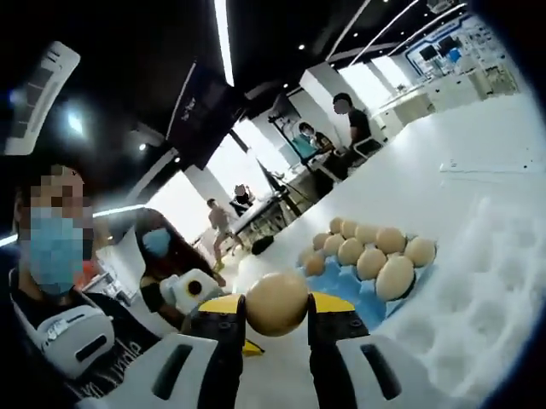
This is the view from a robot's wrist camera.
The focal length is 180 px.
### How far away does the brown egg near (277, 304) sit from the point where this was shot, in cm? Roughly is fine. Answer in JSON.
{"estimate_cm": 10}

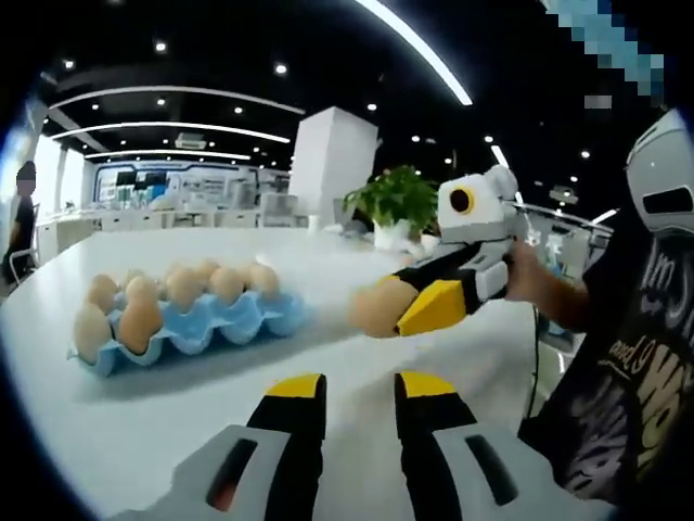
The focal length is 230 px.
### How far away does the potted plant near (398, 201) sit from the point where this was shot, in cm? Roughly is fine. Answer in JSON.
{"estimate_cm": 79}

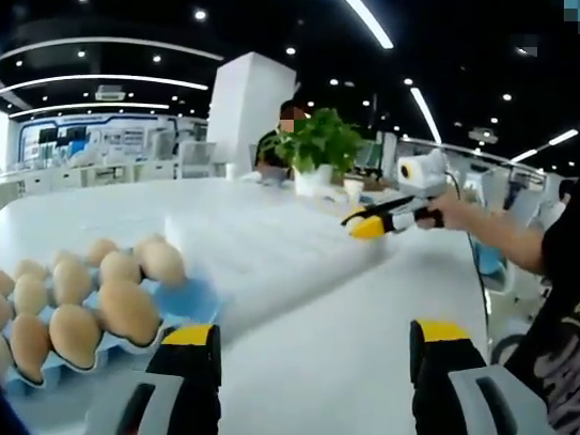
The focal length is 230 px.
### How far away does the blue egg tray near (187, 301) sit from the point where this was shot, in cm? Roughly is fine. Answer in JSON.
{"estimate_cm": 16}

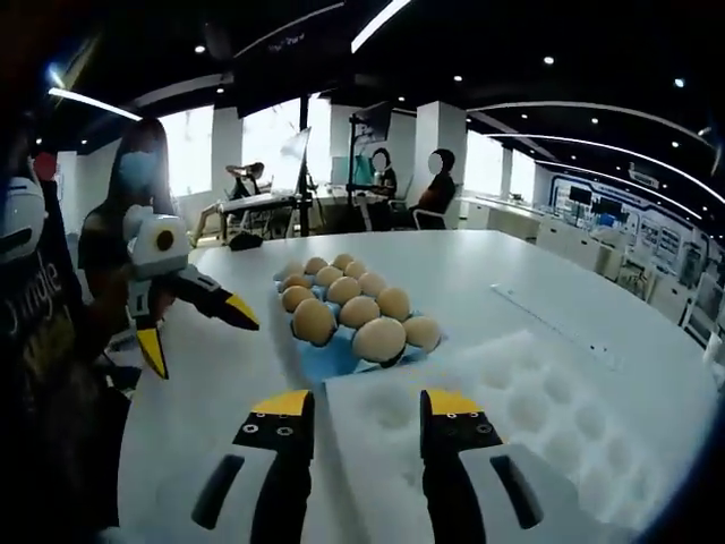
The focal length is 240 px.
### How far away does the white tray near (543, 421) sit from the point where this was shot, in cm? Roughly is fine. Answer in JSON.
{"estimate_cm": 13}

